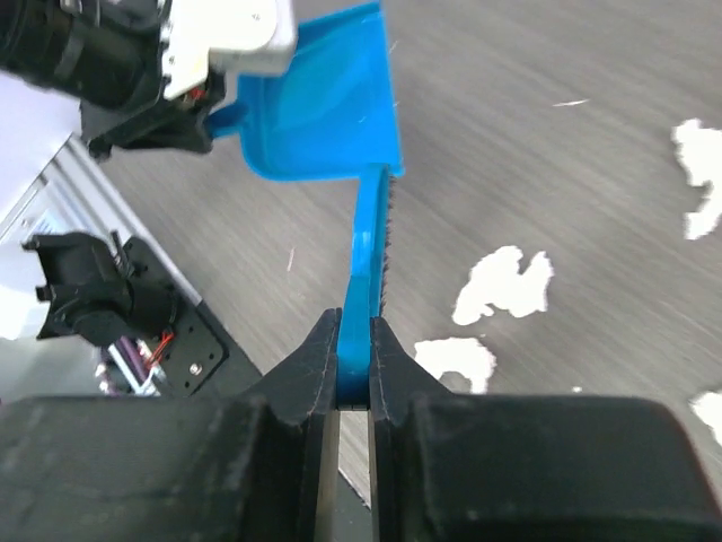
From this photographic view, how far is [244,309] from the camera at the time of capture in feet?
1.489

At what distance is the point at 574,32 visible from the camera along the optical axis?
388mm

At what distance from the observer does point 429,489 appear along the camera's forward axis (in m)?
0.036

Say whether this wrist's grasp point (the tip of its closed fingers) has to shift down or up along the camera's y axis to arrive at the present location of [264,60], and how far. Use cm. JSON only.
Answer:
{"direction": "up", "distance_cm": 12.3}

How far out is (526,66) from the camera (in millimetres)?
397

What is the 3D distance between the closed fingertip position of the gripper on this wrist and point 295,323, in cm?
29.0

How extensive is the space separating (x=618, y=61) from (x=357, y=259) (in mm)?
350

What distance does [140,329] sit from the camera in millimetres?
429

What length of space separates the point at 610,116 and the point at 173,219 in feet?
1.499

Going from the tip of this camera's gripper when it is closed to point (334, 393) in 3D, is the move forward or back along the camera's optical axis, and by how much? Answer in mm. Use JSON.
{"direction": "back", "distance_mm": 54}

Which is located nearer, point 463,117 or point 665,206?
point 665,206

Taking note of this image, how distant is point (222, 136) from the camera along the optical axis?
1.111 feet

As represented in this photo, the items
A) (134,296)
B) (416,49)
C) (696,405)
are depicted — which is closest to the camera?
(696,405)

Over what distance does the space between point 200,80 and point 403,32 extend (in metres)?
0.303

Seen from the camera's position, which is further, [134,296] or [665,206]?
[134,296]

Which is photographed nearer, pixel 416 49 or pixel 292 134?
pixel 292 134

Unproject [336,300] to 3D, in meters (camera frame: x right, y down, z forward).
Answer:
(-0.025, 0.029, 0.420)

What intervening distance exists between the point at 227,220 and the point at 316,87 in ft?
0.686

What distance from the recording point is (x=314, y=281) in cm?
43.2

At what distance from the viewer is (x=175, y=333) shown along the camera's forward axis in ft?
1.538

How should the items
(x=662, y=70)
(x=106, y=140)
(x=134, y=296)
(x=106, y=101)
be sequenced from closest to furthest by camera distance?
(x=106, y=101) → (x=106, y=140) → (x=662, y=70) → (x=134, y=296)

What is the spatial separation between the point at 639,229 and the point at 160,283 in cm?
45.4

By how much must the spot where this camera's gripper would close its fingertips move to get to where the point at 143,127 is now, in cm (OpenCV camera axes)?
(-12.3, -10.0, 10.3)

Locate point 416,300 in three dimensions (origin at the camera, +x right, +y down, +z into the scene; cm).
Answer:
(4.8, 2.7, 39.2)

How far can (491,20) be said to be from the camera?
0.418 metres

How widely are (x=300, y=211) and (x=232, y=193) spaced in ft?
0.298

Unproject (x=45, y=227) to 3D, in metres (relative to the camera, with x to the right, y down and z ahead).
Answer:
(-0.426, -0.058, 0.587)
